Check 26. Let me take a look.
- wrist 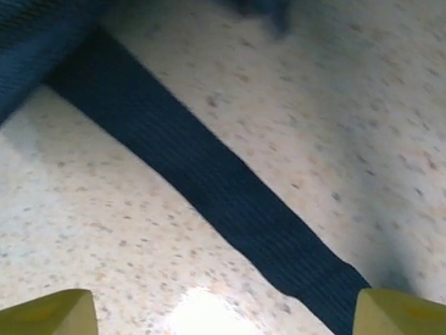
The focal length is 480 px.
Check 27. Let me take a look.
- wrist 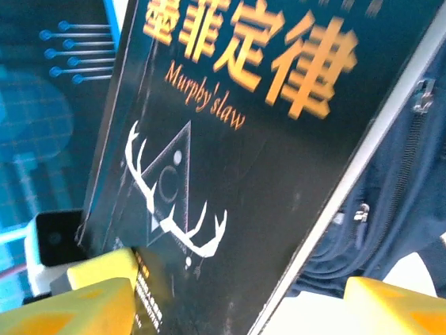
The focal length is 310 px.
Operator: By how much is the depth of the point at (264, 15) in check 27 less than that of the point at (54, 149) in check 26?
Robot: 8.2 inches
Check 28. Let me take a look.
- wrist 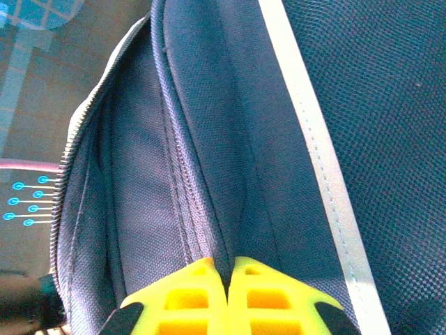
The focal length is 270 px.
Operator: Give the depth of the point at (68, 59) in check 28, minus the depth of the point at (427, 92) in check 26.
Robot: 11.8 inches
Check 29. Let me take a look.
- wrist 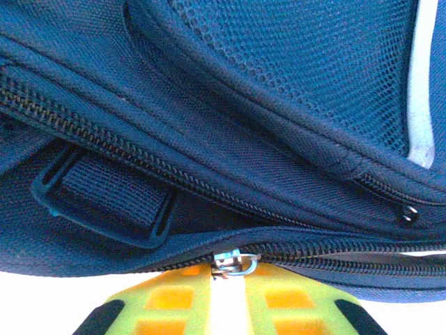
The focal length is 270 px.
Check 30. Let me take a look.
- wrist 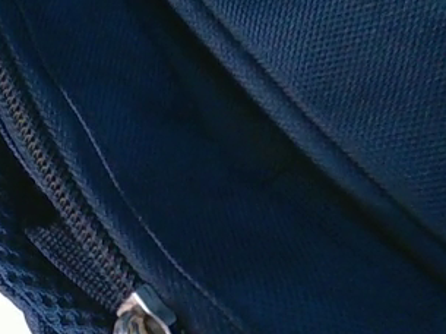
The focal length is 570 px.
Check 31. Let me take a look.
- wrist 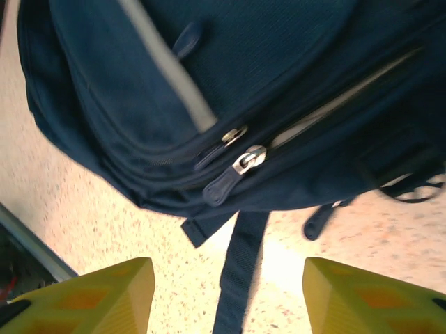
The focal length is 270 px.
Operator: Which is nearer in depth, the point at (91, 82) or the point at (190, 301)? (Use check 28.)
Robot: The point at (190, 301)
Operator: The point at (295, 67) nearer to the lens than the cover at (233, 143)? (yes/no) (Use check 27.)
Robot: Yes
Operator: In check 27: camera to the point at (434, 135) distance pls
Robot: 6.7 inches
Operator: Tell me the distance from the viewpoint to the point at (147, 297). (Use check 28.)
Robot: 2.6 inches
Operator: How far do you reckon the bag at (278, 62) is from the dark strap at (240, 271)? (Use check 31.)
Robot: 6.1 inches
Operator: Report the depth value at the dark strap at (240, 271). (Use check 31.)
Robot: 8.3 inches
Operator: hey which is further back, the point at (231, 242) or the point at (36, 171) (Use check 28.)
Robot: The point at (36, 171)
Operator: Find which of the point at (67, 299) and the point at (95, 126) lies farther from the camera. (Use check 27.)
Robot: The point at (95, 126)
